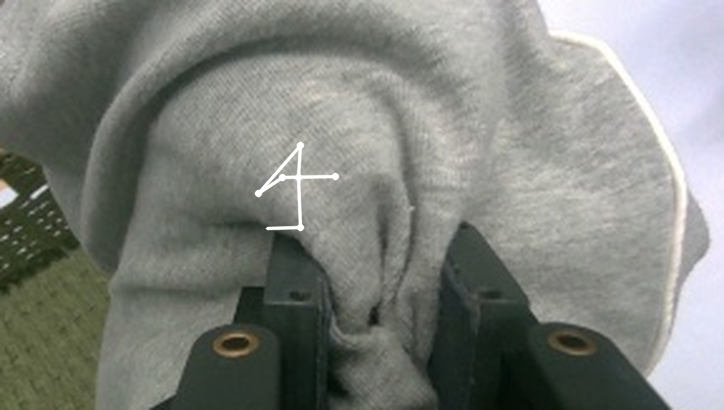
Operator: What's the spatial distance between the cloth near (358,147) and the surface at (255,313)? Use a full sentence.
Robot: The surface at (255,313) lies at a distance from the cloth near (358,147) of about 3.1 cm.
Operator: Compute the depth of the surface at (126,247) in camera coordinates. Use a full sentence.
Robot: From the lens, the surface at (126,247) is about 11.3 cm away.
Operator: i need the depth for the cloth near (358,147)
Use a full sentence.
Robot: In this image, the depth of the cloth near (358,147) is roughly 8.4 cm.
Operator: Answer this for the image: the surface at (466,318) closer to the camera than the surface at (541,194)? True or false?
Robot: True
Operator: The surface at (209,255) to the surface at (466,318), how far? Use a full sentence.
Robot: In the real scene, the surface at (209,255) and the surface at (466,318) are separated by 4.7 cm, point to point.
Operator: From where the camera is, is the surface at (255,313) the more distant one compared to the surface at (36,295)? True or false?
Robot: False
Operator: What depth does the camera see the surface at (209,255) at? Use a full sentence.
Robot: Relative to the camera, the surface at (209,255) sits at a depth of 9.7 cm.
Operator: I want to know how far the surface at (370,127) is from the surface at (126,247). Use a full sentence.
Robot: The direct distance between the surface at (370,127) and the surface at (126,247) works out to 6.2 cm.
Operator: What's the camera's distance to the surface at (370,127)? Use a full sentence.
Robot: Along the camera's viewing axis, the surface at (370,127) is 8.7 cm out.
